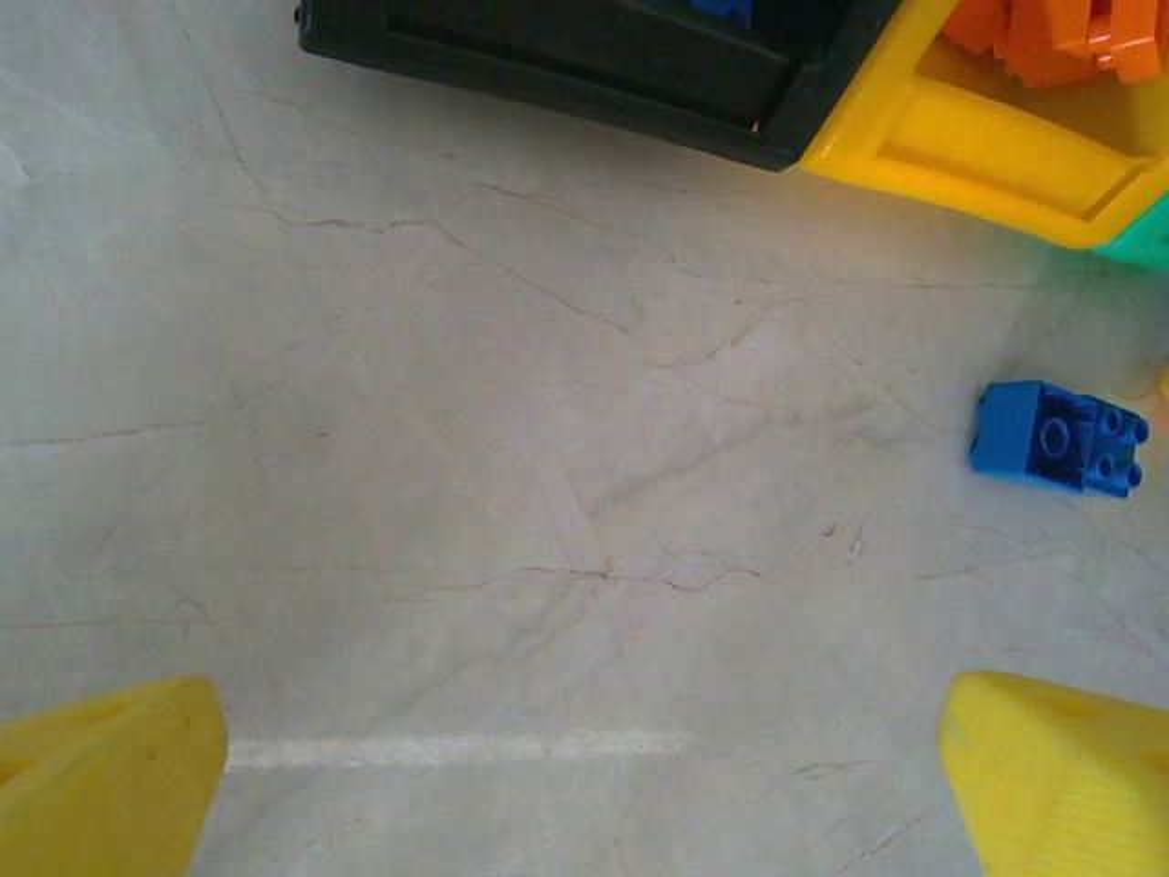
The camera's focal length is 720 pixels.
width across the lego @ (1045, 437) ... 3.3 centimetres
the yellow-orange bin depth ... 20.1 centimetres
the lego @ (1045, 437) distance to camera ... 23.9 centimetres
